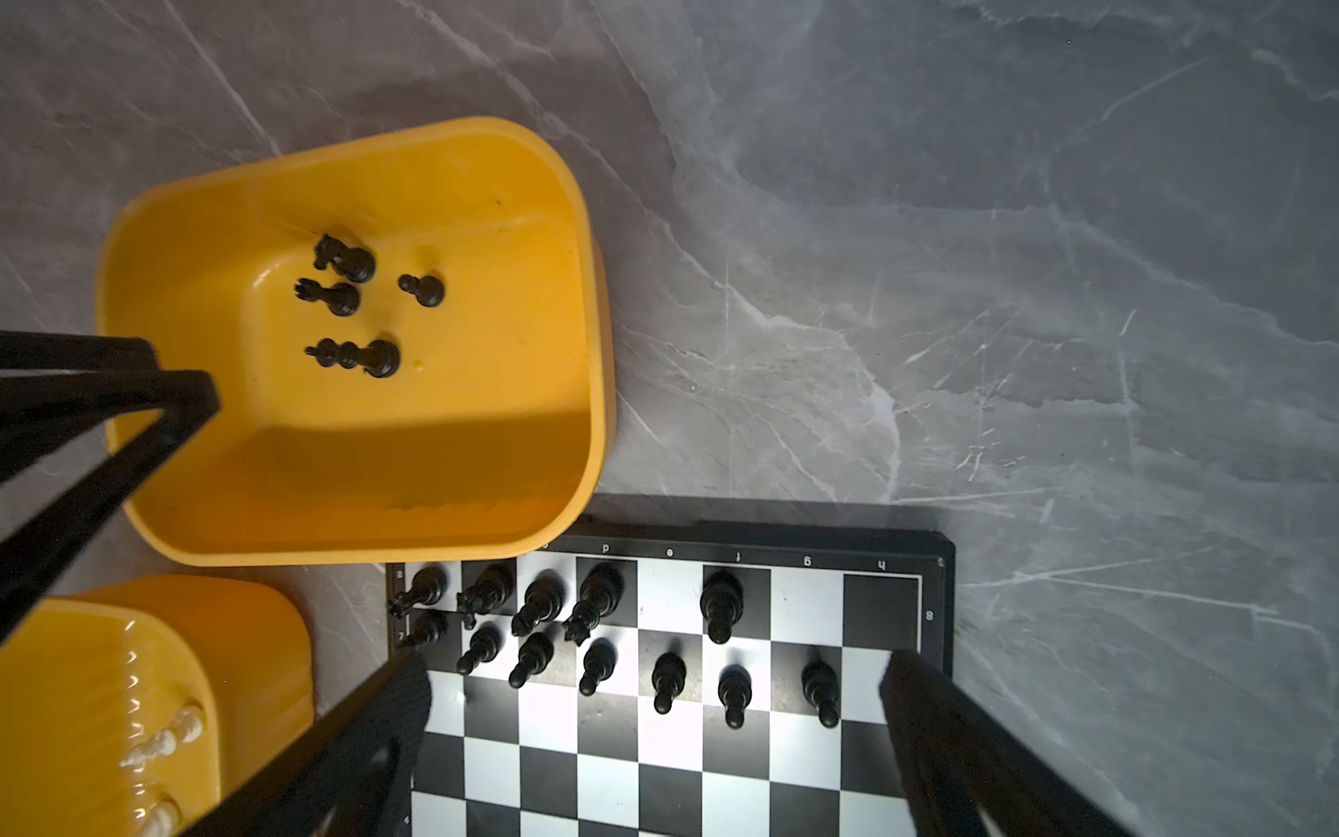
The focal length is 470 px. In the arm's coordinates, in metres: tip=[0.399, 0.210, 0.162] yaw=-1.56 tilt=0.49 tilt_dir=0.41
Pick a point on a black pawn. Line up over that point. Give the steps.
Black pawn: at (537, 649)
Going straight down, the gripper lands at: (707, 503)
Offset right in the image ≈ -0.083 m
Offset up in the image ≈ -0.067 m
Image right, in the arm's axes = (cos(yaw), sin(yaw)) = (cos(-1.56), sin(-1.56)) = (0.011, -1.000)
Image up, in the arm's axes = (-sin(yaw), cos(yaw)) = (1.000, 0.011)
Move = offset right × image right + offset up × image up = -0.083 × (0.011, -1.000) + (-0.067) × (1.000, 0.011) = (-0.068, 0.082) m
Goal = tip + move = (0.399, 0.210) + (-0.068, 0.082) = (0.331, 0.292) m
Distance to move = √((-0.068)² + 0.082²) = 0.107 m
Lined up to begin with (within 0.02 m)? 0.107 ≥ 0.02, so no
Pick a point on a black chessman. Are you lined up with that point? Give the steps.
Black chessman: at (602, 588)
Going straight down, the gripper lands at: (707, 503)
Offset right in the image ≈ -0.047 m
Offset up in the image ≈ -0.033 m
Image right, in the arm's axes = (cos(yaw), sin(yaw)) = (cos(-1.56), sin(-1.56)) = (0.011, -1.000)
Image up, in the arm's axes = (-sin(yaw), cos(yaw)) = (1.000, 0.011)
Move = offset right × image right + offset up × image up = -0.047 × (0.011, -1.000) + (-0.033) × (1.000, 0.011) = (-0.034, 0.047) m
Goal = tip + move = (0.399, 0.210) + (-0.034, 0.047) = (0.365, 0.257) m
Distance to move = √((-0.034)² + 0.047²) = 0.058 m
Lined up (within 0.02 m)? 0.058 ≥ 0.02, so no
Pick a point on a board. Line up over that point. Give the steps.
Board: at (541, 759)
Going straight down, the gripper lands at: (707, 503)
Offset right in the image ≈ -0.084 m
Offset up in the image ≈ -0.124 m
Image right, in the arm's axes = (cos(yaw), sin(yaw)) = (cos(-1.56), sin(-1.56)) = (0.011, -1.000)
Image up, in the arm's axes = (-sin(yaw), cos(yaw)) = (1.000, 0.011)
Move = offset right × image right + offset up × image up = -0.084 × (0.011, -1.000) + (-0.124) × (1.000, 0.011) = (-0.125, 0.083) m
Goal = tip + move = (0.399, 0.210) + (-0.125, 0.083) = (0.274, 0.293) m
Distance to move = √((-0.125)² + 0.083²) = 0.150 m
Lined up to begin with (within 0.02 m)? 0.150 ≥ 0.02, so no
